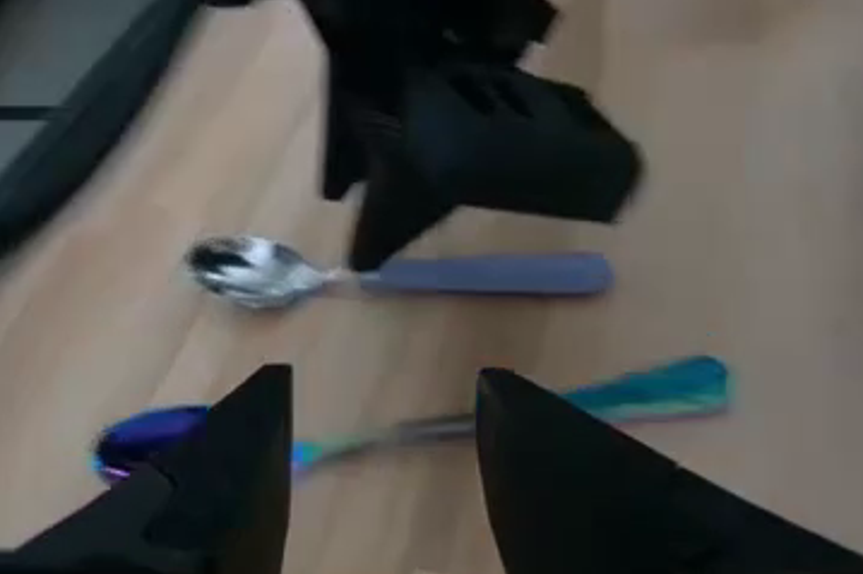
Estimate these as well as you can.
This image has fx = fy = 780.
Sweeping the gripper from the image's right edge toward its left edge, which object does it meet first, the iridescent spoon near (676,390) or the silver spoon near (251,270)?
the iridescent spoon
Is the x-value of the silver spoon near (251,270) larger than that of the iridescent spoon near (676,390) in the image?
no
